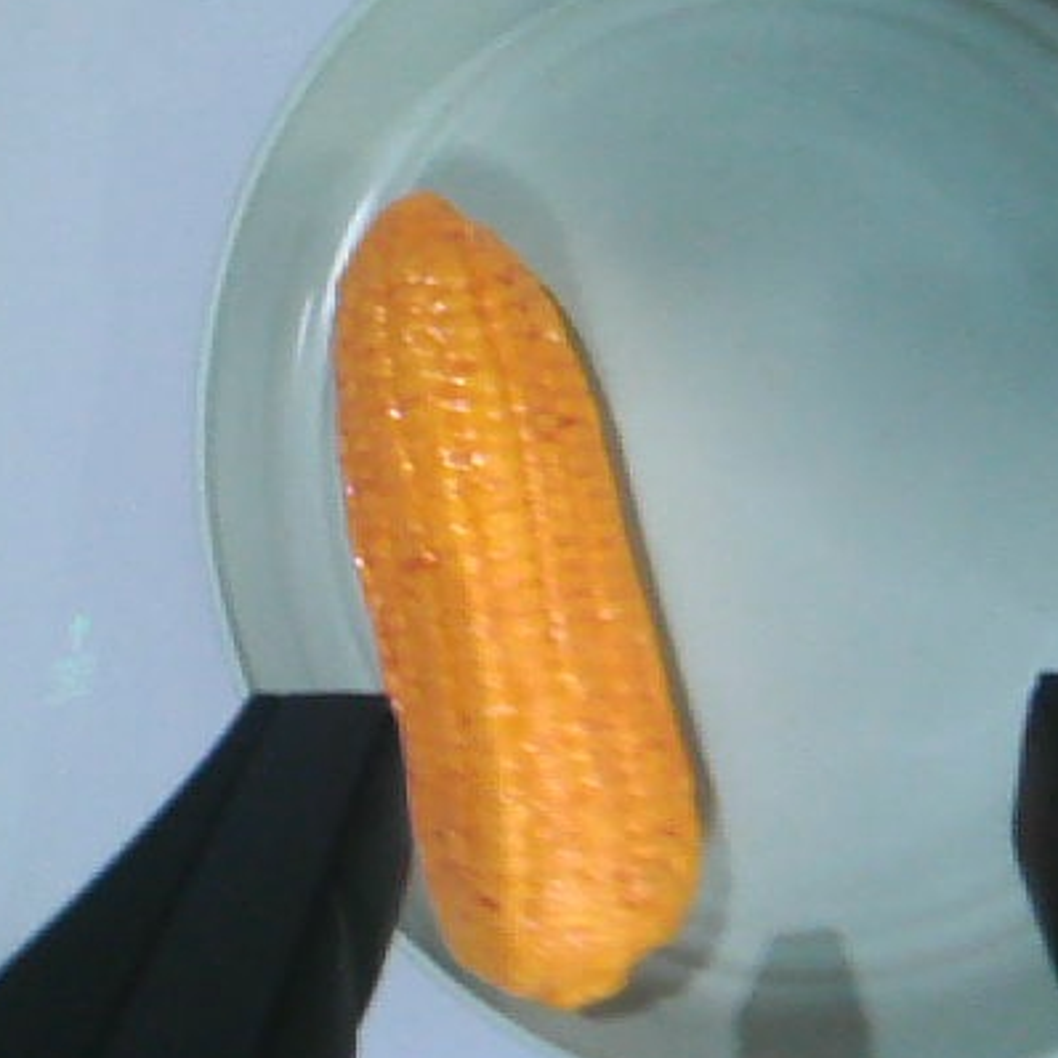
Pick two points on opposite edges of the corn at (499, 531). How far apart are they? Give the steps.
Physical size ~ 13.1 cm
Endpoints: (428, 195), (601, 1004)
Size in pixels = sqrt((601 - 428)**2 + (1004 - 195)**2) = 827 px
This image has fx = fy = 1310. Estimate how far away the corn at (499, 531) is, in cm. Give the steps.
Depth = focal length * physical size / size in pixels = 1310 * 13.1 / 827 = 20.8 cm
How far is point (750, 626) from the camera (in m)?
0.220
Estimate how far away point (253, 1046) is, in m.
0.071
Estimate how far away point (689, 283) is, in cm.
22.0
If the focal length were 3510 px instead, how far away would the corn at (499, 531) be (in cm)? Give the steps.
Depth = focal length * physical size / size in pixels = 3510 * 13.1 / 827 = 55.6 cm
